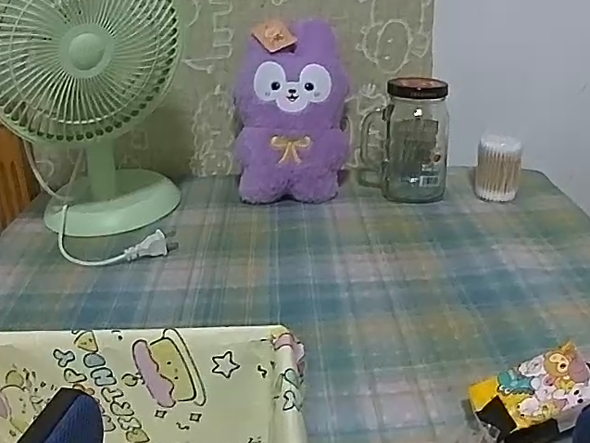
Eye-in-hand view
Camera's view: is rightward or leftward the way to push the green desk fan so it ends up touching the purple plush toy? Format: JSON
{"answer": "rightward"}
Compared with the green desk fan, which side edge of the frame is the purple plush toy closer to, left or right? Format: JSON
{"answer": "right"}
